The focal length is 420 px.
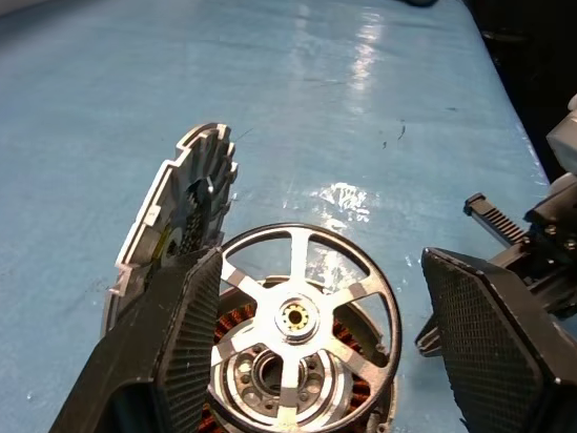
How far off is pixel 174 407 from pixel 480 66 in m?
0.590

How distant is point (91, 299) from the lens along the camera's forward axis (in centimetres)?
23.5

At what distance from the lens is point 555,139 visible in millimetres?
152

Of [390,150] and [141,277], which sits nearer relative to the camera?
[141,277]

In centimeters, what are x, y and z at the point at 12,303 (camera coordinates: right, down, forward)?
(-15.6, 4.9, 23.0)

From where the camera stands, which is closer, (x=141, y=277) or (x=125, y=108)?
(x=141, y=277)

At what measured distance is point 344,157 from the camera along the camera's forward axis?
14.30 inches

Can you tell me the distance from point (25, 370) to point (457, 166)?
34.1 centimetres

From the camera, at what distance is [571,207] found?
176 mm

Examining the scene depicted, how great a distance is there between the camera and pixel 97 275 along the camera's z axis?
0.248 metres

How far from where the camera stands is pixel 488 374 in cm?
7.3

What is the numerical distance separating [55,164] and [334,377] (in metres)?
0.292

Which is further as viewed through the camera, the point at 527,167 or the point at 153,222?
the point at 527,167

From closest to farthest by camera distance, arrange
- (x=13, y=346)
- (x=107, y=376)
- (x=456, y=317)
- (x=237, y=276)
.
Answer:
(x=107, y=376), (x=456, y=317), (x=237, y=276), (x=13, y=346)

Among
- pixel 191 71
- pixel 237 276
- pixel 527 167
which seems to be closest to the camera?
pixel 237 276

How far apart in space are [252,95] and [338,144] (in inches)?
4.95

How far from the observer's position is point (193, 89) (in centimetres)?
45.0

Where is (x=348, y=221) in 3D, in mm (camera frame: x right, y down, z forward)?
(43, 4, 300)

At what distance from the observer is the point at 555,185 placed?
0.626 feet

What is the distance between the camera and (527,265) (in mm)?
188

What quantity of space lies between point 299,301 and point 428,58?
0.494 m

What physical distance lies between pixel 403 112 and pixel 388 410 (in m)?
0.340

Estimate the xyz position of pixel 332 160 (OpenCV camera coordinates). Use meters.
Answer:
(0.038, -0.048, 0.360)
